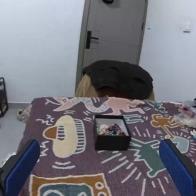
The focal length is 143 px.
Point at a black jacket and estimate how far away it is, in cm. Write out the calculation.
Location: (118, 78)
Edges: (83, 69), (152, 86)
Size in pixels = √((152 − 83)² + (86 − 69)²) = 71 px
True size ≈ 49.6 cm
Depth = focal length × true size / size in pixels = 143 × 49.6 / 71 = 99.9 cm
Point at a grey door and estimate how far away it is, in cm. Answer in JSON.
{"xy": [116, 30], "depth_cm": 175.9}
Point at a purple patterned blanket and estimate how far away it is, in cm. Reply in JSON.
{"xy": [88, 169], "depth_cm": 34.1}
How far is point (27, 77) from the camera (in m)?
1.750
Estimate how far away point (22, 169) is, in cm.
7.7
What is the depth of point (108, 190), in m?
0.284
